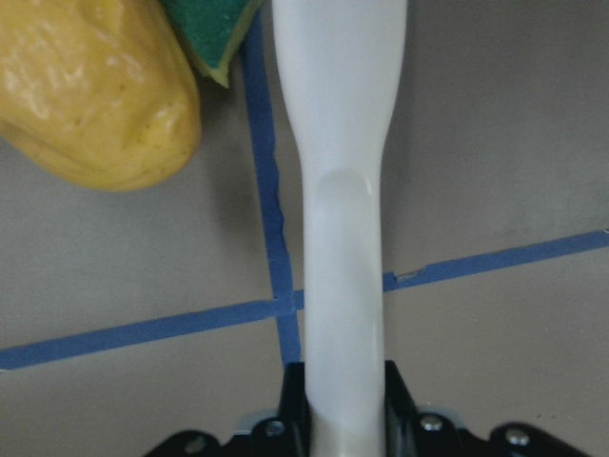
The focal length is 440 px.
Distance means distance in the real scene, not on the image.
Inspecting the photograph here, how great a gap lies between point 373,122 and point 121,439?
0.181 m

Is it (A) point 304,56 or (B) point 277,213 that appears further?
(B) point 277,213

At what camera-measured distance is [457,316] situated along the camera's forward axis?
228mm

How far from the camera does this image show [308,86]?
13.0cm

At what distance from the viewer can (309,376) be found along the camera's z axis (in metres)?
0.131

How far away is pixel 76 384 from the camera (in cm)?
19.2

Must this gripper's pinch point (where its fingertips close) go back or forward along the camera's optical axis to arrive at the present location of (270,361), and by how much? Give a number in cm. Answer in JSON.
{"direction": "forward", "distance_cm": 5.0}

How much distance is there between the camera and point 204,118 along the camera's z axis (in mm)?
174

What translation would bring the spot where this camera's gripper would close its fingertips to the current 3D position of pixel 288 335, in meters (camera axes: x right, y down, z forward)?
(-0.020, -0.008, 0.048)

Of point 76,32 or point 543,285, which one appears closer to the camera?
point 76,32

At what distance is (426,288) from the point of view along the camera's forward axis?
0.219 meters

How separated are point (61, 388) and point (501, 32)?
24.6 cm

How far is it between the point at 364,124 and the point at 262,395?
0.145 metres

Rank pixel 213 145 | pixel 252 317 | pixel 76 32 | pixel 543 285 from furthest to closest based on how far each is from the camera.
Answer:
1. pixel 543 285
2. pixel 252 317
3. pixel 213 145
4. pixel 76 32

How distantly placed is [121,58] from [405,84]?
0.379 feet

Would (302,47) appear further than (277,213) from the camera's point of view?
No

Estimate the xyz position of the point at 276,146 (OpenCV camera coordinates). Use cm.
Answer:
(-1.2, -3.5, 18.3)

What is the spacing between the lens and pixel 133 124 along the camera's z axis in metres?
0.131

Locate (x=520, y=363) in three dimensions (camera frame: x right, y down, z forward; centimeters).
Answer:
(12.0, 7.4, 24.6)

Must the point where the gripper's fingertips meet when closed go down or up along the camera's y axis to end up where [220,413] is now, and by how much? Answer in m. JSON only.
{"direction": "down", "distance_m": 0.030}

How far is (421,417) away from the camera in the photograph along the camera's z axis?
0.115 metres

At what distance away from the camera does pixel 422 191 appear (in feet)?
0.669

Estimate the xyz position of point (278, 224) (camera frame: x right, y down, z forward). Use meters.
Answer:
(-0.012, -0.003, 0.192)

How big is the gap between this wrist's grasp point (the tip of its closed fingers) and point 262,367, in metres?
0.060

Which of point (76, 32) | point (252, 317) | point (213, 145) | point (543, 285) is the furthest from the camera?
point (543, 285)

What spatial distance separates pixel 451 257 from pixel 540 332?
0.077m

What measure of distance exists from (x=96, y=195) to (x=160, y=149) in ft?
0.171
